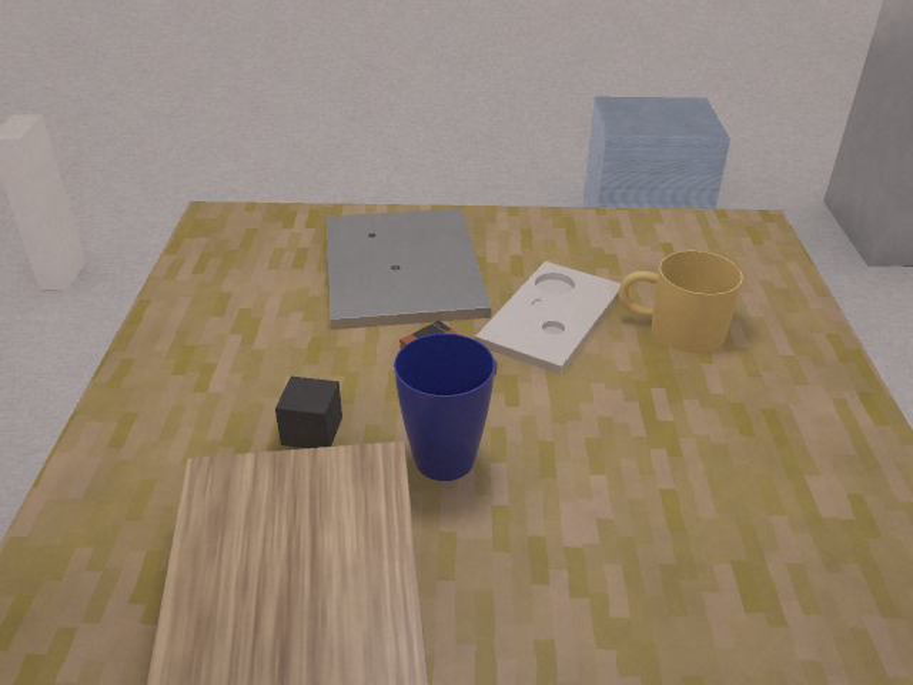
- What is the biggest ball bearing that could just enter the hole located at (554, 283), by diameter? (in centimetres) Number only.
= 4.3
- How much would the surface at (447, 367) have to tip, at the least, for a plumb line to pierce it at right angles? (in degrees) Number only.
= 84
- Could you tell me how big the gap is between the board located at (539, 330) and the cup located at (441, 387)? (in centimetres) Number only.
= 12.3
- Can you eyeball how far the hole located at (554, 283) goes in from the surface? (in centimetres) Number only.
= 0.9
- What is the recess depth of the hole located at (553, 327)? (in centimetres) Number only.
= 0.7
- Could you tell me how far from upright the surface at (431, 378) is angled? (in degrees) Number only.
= 7
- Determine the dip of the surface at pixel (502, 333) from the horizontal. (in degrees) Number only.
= 0
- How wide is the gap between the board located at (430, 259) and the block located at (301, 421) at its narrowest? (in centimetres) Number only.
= 12.6
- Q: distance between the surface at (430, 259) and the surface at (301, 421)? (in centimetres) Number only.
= 30.3
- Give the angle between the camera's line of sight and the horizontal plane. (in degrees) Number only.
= 37
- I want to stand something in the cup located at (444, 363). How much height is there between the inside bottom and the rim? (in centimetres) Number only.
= 9.6
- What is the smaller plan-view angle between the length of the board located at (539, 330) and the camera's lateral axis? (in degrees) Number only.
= 60
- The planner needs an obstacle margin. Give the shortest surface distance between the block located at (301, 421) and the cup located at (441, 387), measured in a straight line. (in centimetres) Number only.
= 6.5
